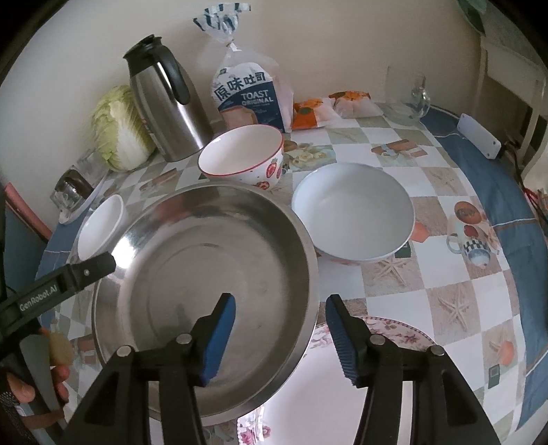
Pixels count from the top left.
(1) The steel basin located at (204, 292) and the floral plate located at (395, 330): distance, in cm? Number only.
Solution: 17.4
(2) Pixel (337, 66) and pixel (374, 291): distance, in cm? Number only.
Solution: 46.8
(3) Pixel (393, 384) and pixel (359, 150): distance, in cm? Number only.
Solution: 32.9
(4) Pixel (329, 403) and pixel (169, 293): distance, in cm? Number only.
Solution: 18.3
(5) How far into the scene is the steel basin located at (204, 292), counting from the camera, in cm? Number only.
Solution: 18.7
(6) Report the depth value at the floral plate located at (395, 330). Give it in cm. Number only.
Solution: 13.5
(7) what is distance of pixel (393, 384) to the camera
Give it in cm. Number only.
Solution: 4.5
